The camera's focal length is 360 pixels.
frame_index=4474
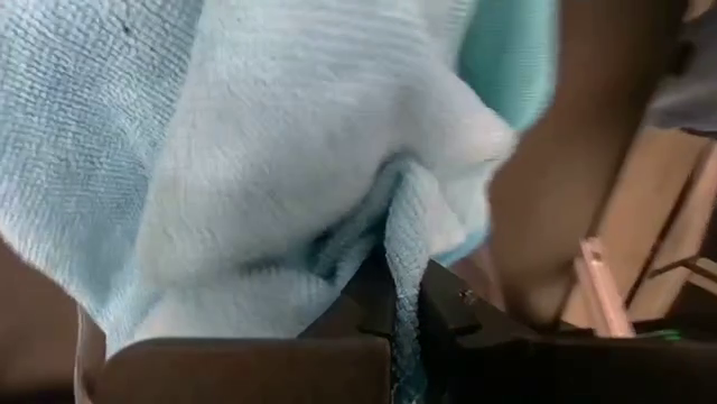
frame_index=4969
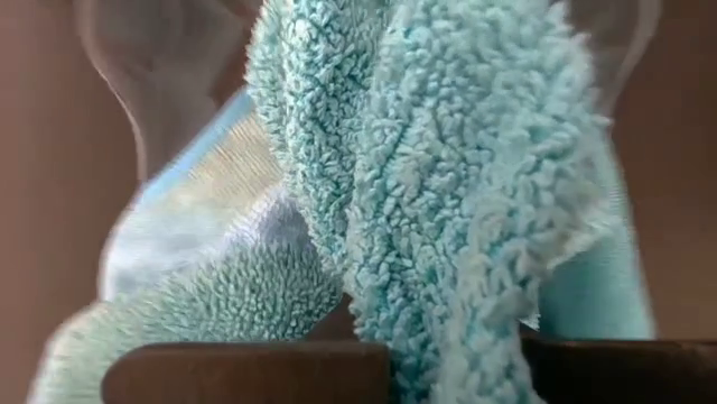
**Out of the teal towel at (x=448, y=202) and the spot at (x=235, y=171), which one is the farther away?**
The more distant is the spot at (x=235, y=171).

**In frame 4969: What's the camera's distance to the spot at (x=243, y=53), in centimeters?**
I'd estimate 21.4 centimetres.

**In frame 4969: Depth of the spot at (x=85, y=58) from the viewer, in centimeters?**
Estimated at 23.0 centimetres.

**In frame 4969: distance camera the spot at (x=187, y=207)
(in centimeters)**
I'd estimate 13.3 centimetres.

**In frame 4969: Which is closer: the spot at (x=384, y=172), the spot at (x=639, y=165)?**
The nearer one is the spot at (x=384, y=172).

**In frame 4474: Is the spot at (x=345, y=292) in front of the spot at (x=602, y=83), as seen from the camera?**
yes

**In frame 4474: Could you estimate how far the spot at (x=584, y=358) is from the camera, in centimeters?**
Depth: 3.4 centimetres.

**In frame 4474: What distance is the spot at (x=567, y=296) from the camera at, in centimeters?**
Maybe 34.9 centimetres.

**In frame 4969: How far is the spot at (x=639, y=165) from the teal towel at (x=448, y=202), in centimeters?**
18.8 centimetres

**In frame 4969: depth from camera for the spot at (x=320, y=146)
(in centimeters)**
The depth is 9.8 centimetres.

